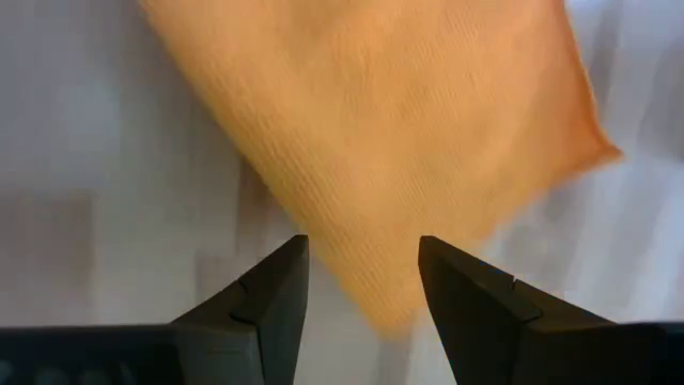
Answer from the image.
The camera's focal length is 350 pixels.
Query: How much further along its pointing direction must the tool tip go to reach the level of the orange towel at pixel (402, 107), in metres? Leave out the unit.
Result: 0.045
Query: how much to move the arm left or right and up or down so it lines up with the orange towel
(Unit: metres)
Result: right: 0.014, up: 0.038
